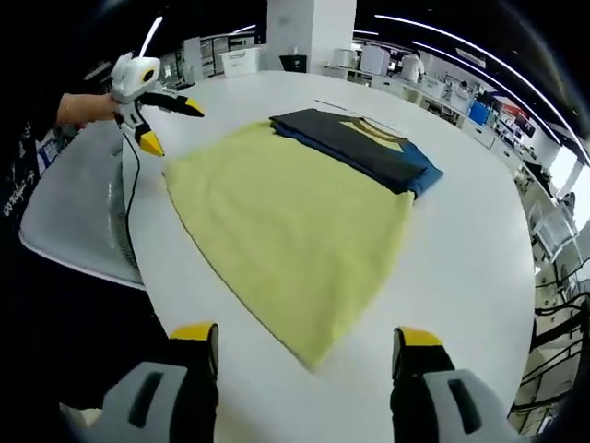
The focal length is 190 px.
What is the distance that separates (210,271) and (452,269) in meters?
0.26

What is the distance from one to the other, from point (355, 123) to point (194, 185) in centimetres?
35.9

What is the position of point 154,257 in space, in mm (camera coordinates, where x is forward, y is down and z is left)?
(168, 23, 165)

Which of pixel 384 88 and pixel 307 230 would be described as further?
pixel 384 88

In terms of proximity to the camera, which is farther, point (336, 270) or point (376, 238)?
point (376, 238)

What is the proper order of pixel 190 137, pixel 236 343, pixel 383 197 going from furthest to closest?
pixel 190 137
pixel 383 197
pixel 236 343

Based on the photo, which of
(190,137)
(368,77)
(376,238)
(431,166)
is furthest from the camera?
(368,77)

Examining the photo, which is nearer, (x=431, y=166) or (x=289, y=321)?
(x=289, y=321)

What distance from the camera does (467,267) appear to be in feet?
0.58

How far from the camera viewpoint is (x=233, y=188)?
0.23 metres

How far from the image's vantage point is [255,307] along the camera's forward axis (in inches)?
5.87

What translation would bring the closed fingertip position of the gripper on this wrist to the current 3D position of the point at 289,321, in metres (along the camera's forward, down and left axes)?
(0.016, 0.012, 0.022)

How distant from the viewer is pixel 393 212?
0.713 ft

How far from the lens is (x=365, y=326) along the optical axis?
0.469ft

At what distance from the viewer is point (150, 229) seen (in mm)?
190

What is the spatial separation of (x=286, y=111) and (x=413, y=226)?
16.14 inches

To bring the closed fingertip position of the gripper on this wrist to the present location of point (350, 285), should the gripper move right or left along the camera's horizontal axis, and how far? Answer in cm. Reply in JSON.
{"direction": "right", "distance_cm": 3.0}

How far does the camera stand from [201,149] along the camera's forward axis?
29.4cm

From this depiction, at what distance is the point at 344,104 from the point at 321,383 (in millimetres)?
645

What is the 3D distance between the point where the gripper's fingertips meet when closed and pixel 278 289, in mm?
46

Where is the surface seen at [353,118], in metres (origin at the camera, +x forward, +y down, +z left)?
(0.395, -0.285, -0.121)

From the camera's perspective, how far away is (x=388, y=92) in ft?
5.38

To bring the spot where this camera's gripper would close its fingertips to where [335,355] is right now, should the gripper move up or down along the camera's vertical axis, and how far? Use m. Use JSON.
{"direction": "down", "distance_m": 0.036}

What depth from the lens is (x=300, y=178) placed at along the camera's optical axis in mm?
244

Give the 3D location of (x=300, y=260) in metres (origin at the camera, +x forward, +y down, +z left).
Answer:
(0.176, 0.022, 0.002)

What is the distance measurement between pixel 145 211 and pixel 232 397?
25.4cm

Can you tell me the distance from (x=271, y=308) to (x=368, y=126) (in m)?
0.42
